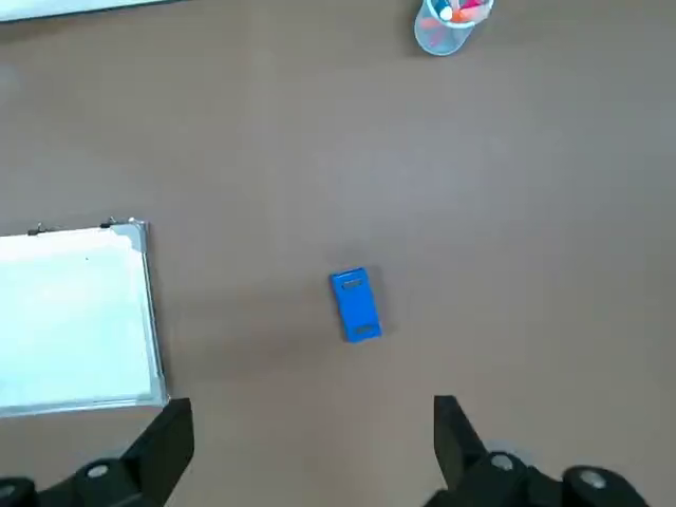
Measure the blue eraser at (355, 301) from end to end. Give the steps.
True size ≈ 11.1 cm
Endpoints: (347, 270), (365, 339)
Size in the image = sqrt((365 - 347)^2 + (339 - 270)^2) = 71 px
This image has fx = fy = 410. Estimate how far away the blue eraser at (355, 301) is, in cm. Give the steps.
Depth = focal length * true size / size in the image = 410 * 11.1 / 71 = 64.1 cm
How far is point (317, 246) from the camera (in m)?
0.648
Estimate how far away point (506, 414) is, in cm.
66.5
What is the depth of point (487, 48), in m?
0.617
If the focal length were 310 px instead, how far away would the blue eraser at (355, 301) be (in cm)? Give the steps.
Depth = focal length * true size / size in the image = 310 * 11.1 / 71 = 48.5 cm
